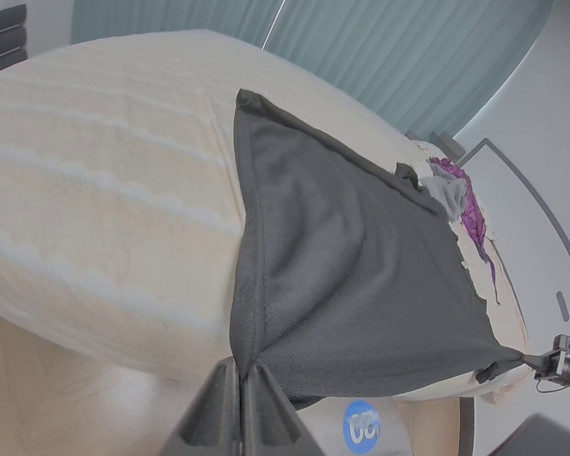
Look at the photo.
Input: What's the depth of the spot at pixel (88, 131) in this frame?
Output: The camera is 14.3 cm from the spot at pixel (88, 131).
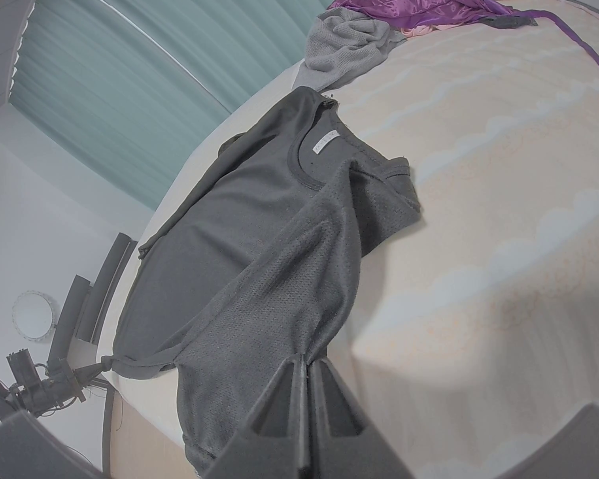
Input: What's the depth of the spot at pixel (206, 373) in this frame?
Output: The camera is 12.3 cm from the spot at pixel (206, 373).
